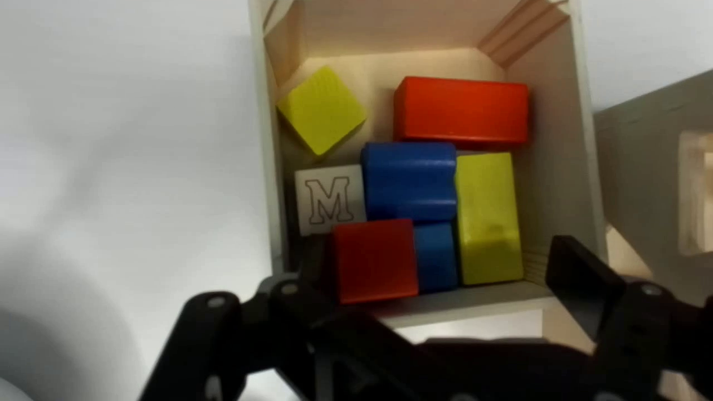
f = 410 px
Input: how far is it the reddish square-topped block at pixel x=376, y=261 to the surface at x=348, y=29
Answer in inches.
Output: 4.2 inches
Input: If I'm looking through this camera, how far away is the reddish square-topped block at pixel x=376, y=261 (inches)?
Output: 6.7 inches
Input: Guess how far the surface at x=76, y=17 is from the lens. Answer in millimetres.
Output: 203 millimetres
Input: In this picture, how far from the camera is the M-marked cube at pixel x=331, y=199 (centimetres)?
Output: 18.7 centimetres
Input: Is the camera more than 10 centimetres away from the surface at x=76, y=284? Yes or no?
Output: yes
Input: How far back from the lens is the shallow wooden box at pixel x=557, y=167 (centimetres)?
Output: 18.4 centimetres
